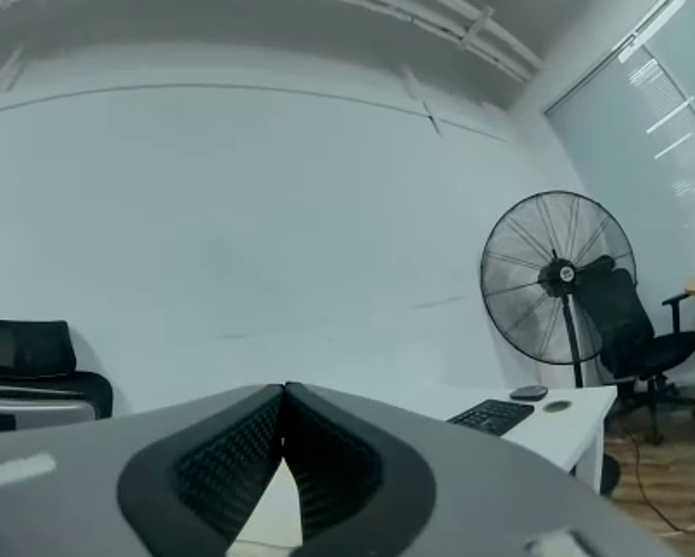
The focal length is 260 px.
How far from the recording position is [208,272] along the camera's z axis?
69.9 cm

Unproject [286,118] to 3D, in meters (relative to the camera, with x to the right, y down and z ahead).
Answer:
(-0.239, -0.686, 0.978)

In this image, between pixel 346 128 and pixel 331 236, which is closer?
pixel 331 236

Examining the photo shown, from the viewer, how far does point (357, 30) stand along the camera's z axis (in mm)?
1552

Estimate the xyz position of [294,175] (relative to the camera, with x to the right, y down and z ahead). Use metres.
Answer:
(-0.188, -0.386, 0.916)

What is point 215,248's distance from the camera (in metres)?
0.724

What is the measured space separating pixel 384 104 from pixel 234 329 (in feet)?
4.483

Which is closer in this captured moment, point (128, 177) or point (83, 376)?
point (83, 376)

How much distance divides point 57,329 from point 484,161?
216.2 centimetres

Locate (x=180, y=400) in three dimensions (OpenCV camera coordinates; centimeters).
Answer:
(-43.3, 34.2, 57.9)

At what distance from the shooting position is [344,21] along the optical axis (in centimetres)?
149.3

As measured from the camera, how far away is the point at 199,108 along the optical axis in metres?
0.818

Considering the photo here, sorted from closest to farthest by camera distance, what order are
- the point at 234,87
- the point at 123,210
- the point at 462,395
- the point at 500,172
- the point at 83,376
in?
the point at 83,376
the point at 123,210
the point at 462,395
the point at 234,87
the point at 500,172

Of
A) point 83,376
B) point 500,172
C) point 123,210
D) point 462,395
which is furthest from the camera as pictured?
point 500,172

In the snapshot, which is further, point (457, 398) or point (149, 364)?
point (457, 398)

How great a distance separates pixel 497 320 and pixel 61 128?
2.000 meters

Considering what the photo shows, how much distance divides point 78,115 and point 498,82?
125.77 inches

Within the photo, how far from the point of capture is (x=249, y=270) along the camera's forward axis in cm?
75.7

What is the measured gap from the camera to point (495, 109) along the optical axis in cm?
198.5

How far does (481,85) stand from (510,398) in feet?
8.902

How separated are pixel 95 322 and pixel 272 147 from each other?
862mm

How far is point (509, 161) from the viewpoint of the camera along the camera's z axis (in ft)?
5.628

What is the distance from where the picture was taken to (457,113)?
5.311 ft
